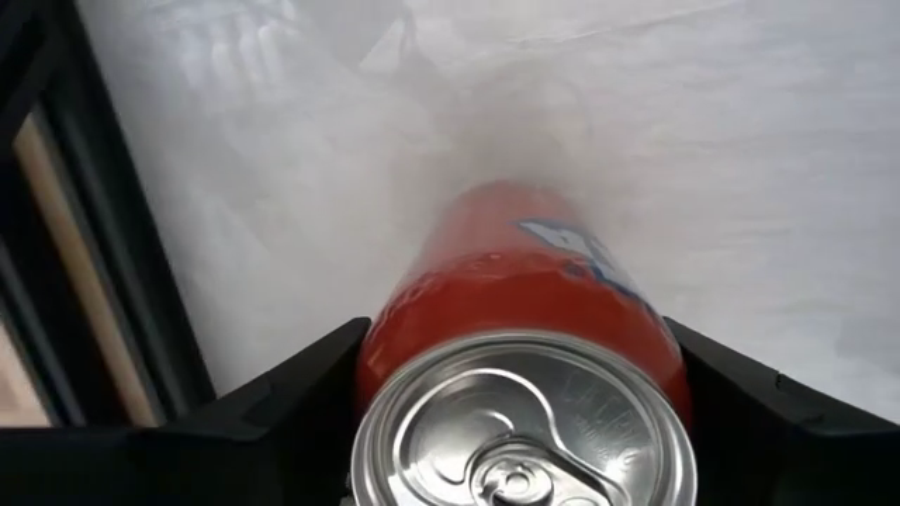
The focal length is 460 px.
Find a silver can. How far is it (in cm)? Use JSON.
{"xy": [521, 420], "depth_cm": 6.9}
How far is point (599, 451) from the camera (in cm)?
6.9
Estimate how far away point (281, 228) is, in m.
0.20
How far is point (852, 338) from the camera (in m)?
0.18
